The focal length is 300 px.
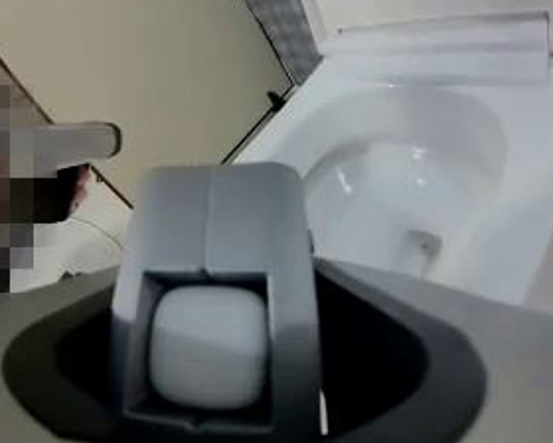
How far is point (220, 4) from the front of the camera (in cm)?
91.6

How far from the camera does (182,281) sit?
0.265 feet

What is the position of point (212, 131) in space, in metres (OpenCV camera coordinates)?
(-0.250, -0.345, 1.114)

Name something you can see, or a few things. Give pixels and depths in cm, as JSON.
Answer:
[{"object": "toilet brush", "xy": [74, 143], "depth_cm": 15.9}]

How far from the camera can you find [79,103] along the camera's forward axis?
2.513ft

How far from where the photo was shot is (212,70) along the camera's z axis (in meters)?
1.012

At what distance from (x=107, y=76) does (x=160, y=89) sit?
198 mm

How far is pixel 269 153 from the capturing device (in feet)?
1.289

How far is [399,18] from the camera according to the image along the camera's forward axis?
331 mm

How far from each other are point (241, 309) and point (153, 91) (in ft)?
3.408

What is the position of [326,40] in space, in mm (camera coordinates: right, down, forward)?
(94, -292, 434)

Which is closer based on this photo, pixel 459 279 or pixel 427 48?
pixel 459 279

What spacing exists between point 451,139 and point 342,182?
0.179m

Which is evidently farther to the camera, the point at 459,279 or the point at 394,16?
the point at 394,16

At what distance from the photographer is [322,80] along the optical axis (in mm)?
436

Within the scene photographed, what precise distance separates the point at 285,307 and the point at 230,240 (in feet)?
0.073

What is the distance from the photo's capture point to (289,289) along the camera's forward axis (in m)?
0.078

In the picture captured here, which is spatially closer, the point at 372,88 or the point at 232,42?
the point at 372,88
